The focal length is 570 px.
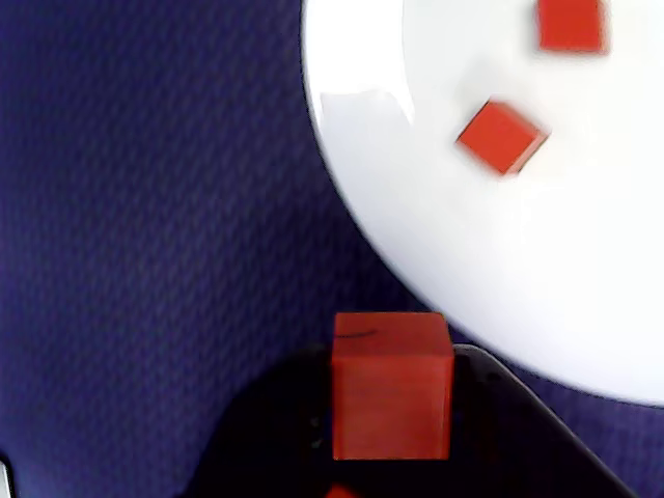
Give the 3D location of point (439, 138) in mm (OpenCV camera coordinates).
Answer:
(26, -43, 224)

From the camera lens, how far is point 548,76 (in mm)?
214

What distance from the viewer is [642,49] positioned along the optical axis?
0.637ft

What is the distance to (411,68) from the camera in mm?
222

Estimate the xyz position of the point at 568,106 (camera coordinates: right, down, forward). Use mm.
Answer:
(79, -56, 213)

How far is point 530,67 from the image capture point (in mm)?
216

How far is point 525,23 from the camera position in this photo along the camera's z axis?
0.697 ft

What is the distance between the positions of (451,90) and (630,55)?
0.257ft

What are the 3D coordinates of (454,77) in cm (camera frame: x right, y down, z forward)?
(3.3, -6.9, 22.2)

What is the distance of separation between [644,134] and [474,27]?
0.08 m

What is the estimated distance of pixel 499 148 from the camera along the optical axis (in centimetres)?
20.5

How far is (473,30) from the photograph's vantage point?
220mm

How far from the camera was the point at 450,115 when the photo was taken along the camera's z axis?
0.22m

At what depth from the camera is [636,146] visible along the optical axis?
0.662 feet
